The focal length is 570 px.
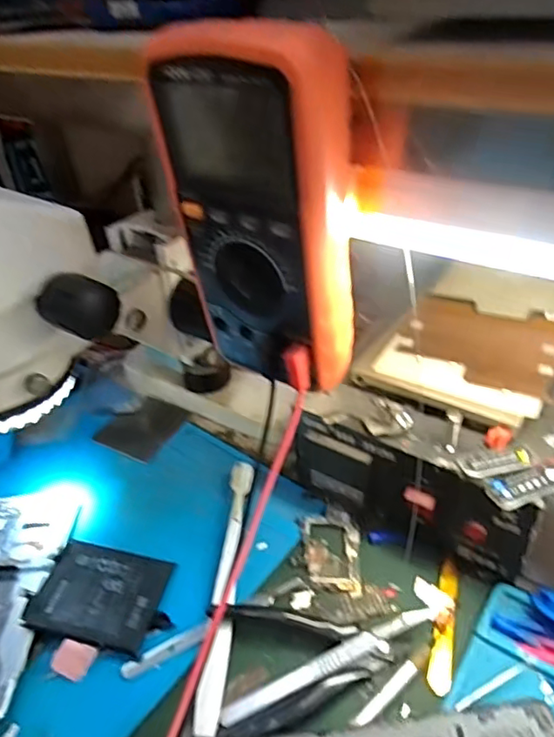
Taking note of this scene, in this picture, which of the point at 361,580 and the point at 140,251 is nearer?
the point at 361,580

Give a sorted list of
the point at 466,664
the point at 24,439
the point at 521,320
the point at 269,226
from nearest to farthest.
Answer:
1. the point at 269,226
2. the point at 466,664
3. the point at 521,320
4. the point at 24,439

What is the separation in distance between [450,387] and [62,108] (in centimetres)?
72.3

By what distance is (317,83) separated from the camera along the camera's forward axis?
0.216 m

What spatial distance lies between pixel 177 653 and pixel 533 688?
0.665 ft

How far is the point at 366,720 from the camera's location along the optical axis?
11.96 inches

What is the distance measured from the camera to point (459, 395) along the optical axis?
35.9 cm

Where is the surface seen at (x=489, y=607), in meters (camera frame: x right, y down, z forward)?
(0.130, 0.147, 0.348)

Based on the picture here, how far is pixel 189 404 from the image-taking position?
515mm

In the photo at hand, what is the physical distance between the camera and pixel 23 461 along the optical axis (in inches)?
18.96

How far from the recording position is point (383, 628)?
1.120ft

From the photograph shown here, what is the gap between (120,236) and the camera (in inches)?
16.68

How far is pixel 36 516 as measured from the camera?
1.430ft

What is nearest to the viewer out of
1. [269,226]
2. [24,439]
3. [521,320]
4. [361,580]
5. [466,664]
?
[269,226]

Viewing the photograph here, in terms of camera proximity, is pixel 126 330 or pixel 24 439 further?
pixel 24 439

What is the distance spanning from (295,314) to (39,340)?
14.3 cm

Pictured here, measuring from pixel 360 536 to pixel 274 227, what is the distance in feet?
0.780

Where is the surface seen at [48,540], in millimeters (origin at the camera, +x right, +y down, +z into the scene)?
(-167, 126, 417)

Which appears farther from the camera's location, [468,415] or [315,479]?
[315,479]

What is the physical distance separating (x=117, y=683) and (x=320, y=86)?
0.334 metres

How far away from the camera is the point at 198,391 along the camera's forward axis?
509 millimetres

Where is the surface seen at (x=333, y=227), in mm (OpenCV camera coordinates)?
(26, -66, 266)

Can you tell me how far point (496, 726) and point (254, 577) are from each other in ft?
0.528
